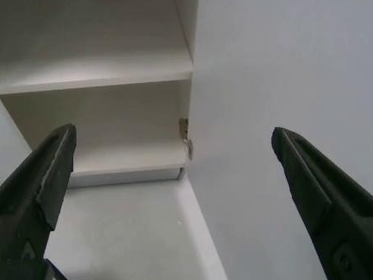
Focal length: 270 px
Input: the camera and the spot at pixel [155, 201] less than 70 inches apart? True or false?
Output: True
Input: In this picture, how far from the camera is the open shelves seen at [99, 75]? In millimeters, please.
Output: 502
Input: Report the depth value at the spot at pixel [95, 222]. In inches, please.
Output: 27.5
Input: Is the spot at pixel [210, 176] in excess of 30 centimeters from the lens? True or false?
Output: True
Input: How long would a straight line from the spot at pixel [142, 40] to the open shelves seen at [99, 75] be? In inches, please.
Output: 5.6
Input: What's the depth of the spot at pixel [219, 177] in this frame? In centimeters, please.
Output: 49.7
